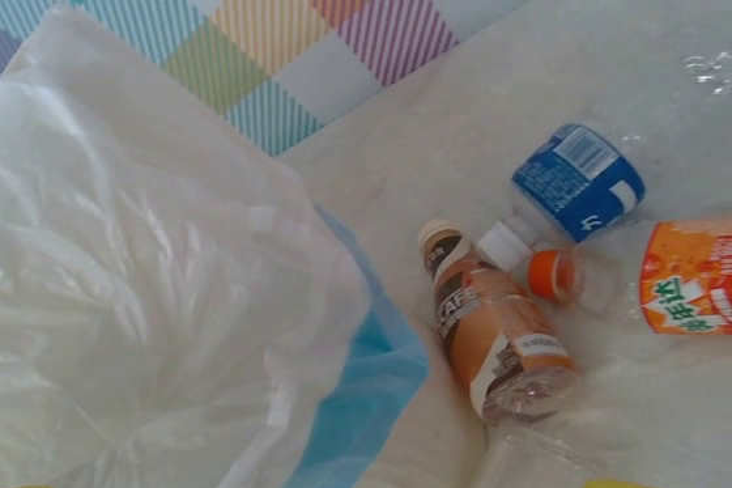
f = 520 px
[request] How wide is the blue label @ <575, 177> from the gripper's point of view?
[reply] 6.1 centimeters, roughly.
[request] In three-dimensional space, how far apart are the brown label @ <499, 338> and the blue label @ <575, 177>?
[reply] 10.1 centimeters
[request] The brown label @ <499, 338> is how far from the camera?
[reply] About 28.4 centimeters from the camera.
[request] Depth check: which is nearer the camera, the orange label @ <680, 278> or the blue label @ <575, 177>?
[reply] That's the orange label.
